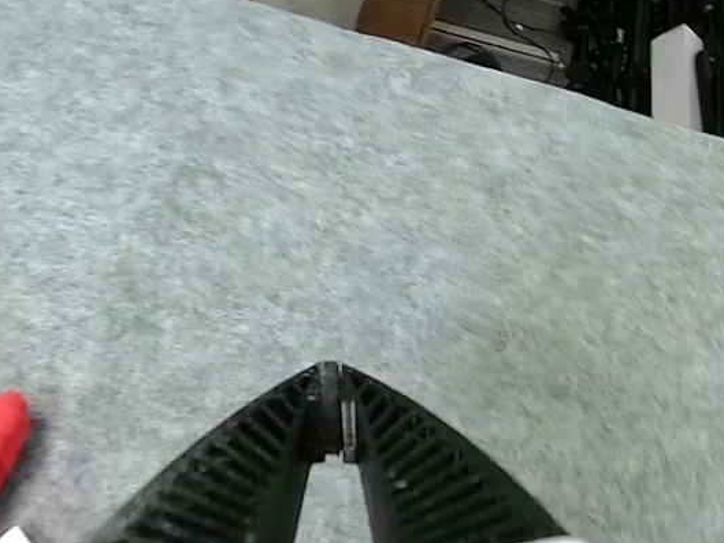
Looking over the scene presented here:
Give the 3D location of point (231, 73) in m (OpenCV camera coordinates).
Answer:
(-0.064, -0.098, 0.309)

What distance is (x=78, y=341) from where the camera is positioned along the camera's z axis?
26.0 centimetres

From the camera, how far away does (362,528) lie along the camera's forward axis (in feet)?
0.789

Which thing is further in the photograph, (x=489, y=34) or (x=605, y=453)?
(x=489, y=34)

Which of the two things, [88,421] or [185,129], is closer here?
[88,421]

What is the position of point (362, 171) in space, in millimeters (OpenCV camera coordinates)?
(0, -47, 295)

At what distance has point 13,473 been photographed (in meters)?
0.239

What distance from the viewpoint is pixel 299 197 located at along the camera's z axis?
0.946 ft

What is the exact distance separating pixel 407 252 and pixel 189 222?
99 mm

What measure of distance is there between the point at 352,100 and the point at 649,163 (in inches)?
5.91

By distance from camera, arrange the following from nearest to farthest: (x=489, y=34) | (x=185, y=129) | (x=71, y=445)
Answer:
(x=71, y=445)
(x=185, y=129)
(x=489, y=34)

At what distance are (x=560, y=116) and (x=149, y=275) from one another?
21.2 centimetres

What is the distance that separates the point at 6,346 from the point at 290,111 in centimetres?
16.2

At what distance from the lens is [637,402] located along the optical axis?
10.46 inches

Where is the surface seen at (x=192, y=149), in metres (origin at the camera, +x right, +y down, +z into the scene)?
(-0.079, -0.057, 0.293)

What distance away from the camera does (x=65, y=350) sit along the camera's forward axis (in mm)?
258

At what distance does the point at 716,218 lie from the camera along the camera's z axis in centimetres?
30.2

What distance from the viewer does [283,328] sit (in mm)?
267

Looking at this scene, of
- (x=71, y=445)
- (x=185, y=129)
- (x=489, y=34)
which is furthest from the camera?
(x=489, y=34)

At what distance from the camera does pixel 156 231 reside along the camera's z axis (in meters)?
0.278

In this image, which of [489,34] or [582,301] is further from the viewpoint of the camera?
[489,34]

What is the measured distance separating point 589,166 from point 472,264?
8.1 cm

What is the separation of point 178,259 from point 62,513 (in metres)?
0.109
